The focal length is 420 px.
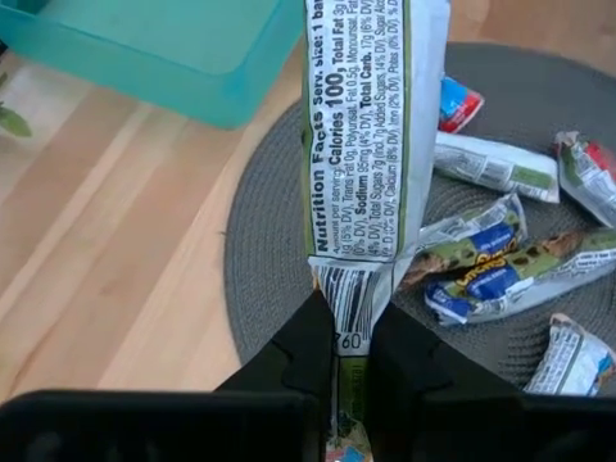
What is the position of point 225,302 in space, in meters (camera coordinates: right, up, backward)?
(-0.055, -0.047, -0.270)

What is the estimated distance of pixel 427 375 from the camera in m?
0.06

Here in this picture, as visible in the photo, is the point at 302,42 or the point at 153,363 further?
the point at 302,42

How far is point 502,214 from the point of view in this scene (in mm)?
270

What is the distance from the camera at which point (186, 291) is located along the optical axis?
27.2 centimetres

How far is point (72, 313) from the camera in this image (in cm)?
26.5

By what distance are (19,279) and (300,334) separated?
0.28 metres

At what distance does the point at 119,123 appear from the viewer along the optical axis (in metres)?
0.33

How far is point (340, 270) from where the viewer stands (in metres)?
0.09

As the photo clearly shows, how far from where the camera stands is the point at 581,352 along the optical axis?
239mm

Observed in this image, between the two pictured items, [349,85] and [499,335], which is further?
[499,335]

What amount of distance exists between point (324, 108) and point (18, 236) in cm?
29.8

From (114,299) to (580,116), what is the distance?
0.37 meters

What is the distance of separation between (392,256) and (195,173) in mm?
251

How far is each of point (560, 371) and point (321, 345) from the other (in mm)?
219

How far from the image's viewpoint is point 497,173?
28.5 centimetres

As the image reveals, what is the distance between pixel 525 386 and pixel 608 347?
5.7 centimetres

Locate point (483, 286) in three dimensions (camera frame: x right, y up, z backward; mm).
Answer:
(102, -33, -248)

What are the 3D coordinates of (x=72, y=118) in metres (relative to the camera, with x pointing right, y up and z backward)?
(-0.194, 0.092, -0.330)

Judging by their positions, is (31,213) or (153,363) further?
(31,213)

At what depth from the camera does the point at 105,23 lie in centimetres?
37.0

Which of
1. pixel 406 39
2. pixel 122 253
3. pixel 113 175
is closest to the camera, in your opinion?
pixel 406 39

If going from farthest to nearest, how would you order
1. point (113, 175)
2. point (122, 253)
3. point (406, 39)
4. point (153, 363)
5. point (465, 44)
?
point (465, 44)
point (113, 175)
point (122, 253)
point (153, 363)
point (406, 39)
